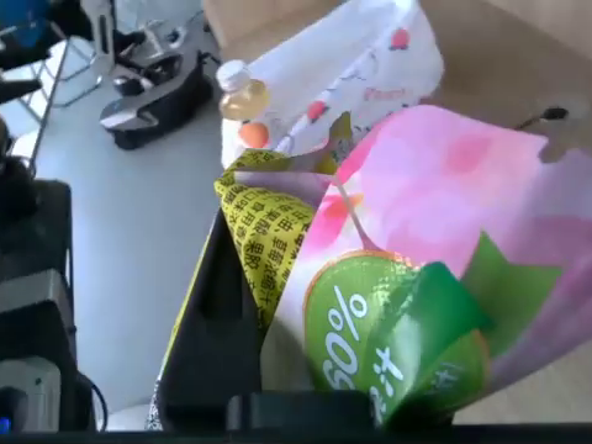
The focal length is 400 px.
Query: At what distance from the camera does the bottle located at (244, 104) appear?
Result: approximately 51.1 cm
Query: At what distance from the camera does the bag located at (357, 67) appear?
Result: approximately 50.2 cm
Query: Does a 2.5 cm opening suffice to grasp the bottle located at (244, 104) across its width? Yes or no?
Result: no
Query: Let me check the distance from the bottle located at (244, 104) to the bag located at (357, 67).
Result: approximately 14.8 cm
